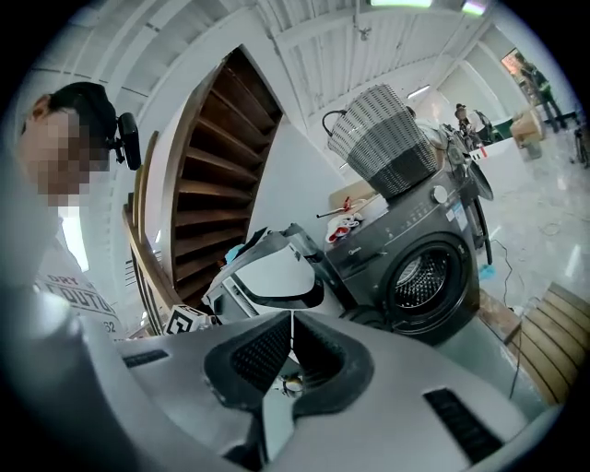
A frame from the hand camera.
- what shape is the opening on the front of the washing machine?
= round
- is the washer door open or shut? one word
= open
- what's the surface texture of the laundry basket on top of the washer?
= woven, wicker-like
- Relative to the camera, is the point at (300,223) farther off than the open drum at (420,277)?
= yes
